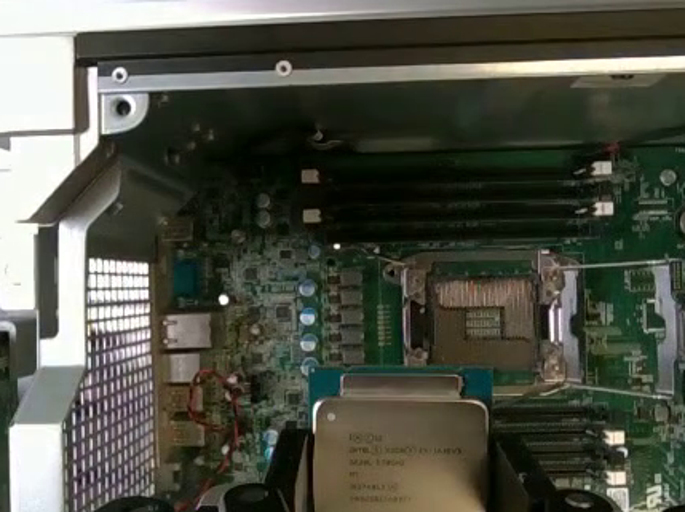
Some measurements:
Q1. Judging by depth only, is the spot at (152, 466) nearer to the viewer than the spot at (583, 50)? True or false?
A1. false

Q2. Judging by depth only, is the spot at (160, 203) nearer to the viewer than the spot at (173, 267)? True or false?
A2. true

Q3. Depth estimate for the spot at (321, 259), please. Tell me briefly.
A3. About 33.7 centimetres.

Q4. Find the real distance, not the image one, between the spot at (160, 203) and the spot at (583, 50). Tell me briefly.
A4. Roughly 17.0 centimetres in a straight line.

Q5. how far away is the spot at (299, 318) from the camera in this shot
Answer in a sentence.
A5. Its depth is about 33.6 centimetres.

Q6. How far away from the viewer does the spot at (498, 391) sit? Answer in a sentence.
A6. I'd say 32.5 centimetres.

